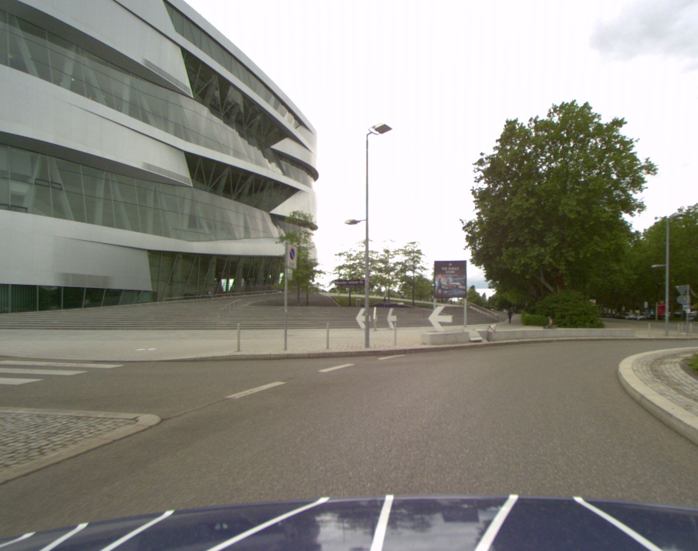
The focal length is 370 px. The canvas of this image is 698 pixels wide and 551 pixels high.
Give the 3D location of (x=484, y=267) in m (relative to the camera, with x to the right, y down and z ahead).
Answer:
(15.66, -0.92, 40.45)

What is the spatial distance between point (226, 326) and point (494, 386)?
27.4 metres

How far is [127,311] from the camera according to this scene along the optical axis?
42.7 metres

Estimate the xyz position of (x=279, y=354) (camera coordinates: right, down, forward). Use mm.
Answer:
(-2250, 2679, 12504)

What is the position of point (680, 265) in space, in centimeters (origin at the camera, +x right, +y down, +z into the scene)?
(5681, -192, 5686)

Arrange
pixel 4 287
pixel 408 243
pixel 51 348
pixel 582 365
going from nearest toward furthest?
pixel 582 365
pixel 51 348
pixel 4 287
pixel 408 243

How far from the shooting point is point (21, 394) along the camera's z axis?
793 centimetres

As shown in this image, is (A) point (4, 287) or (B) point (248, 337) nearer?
(B) point (248, 337)

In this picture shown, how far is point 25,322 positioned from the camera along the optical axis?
1343 inches

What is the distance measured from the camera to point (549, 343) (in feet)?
63.1

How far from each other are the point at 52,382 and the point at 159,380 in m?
2.26

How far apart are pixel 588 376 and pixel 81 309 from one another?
53117 mm

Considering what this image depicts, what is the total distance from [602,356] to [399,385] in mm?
10296

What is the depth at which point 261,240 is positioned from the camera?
246 ft

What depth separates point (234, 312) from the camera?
132 ft

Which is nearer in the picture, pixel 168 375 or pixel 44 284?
pixel 168 375

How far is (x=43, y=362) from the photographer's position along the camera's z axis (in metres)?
11.9

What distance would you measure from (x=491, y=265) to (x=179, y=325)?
33.5 meters

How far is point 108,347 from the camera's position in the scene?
1554 centimetres

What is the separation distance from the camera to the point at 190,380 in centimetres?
897

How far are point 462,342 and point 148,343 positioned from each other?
1400cm

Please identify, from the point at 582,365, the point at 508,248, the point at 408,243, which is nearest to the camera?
the point at 582,365

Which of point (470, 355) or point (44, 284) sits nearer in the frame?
point (470, 355)
